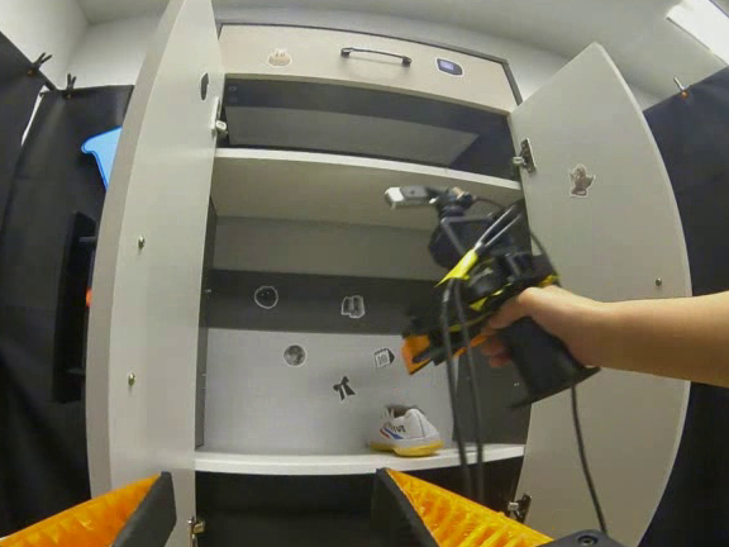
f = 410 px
Need depth of the spot at pixel <439, 276> from the camera.
(A) 81.5 cm
(B) 25.8 cm
(C) 45.8 cm
A
Depth estimate for the white shelf @ <301, 461>, please.
(A) 165.4 cm
(B) 22.5 cm
(C) 43.8 cm
(D) 85.1 cm
C
What depth does the camera see the spot at pixel <487, 133> at?
(A) 67.4 cm
(B) 11.4 cm
(C) 20.7 cm
(D) 37.3 cm
A
the depth at the shoe cabinet @ <352, 69>?
(A) 54.9 cm
(B) 96.6 cm
(C) 31.2 cm
A
